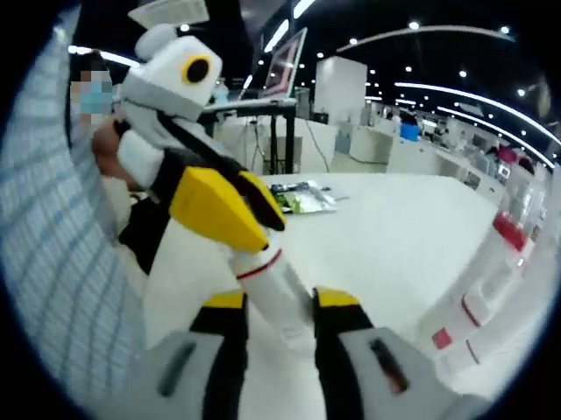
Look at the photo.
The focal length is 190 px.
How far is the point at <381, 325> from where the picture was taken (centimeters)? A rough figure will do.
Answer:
14
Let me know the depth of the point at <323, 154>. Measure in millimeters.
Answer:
2063
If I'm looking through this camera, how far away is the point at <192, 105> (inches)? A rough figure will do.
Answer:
5
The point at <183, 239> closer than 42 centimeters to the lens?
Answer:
yes
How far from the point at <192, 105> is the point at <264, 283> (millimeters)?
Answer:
161
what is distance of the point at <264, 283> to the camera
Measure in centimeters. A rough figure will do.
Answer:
10
